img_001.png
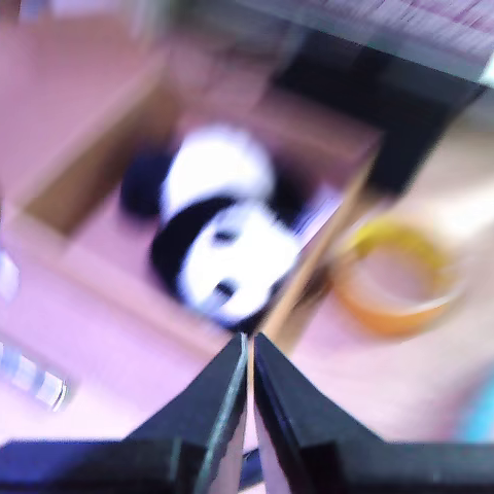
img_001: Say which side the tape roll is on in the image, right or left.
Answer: Right
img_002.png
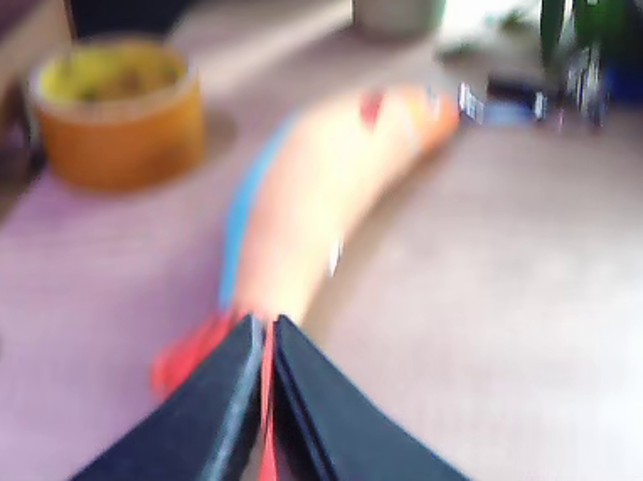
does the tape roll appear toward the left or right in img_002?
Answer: Left
